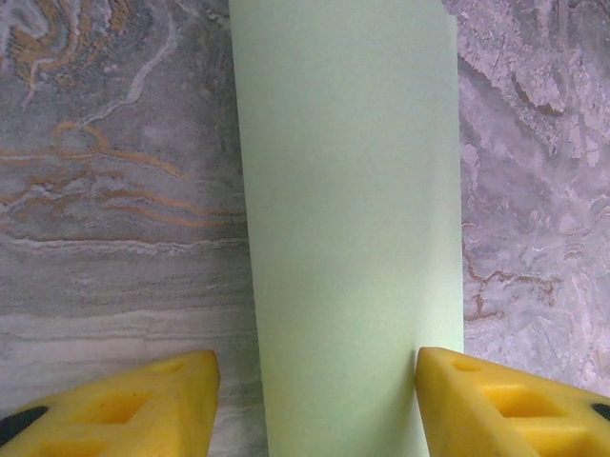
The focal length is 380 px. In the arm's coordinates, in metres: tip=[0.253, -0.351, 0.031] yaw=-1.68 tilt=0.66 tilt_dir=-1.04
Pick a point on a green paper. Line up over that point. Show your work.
Green paper: pixel (348, 81)
Spot straight below the gripper: (315, 369)
Error right in the picture ≈ 0.000 m
Error up in the picture ≈ 0.066 m
Picture right, in the arm's axes = (cos(yaw), sin(yaw)) = (cos(-1.68), sin(-1.68)) = (-0.109, -0.994)
Picture up, in the arm's axes = (-sin(yaw), cos(yaw)) = (0.994, -0.109)
Move = error right · picture right + error up · picture up = 0.000 · (-0.109, -0.994) + 0.066 · (0.994, -0.109) = (0.066, -0.007) m
Goal = tip + move = (0.253, -0.351) + (0.066, -0.007) = (0.319, -0.358) m
Distance to move = √(0.066² + (-0.007)²) = 0.066 m
Lined up to begin with (within 0.02 m)? 0.066 ≥ 0.02, so no
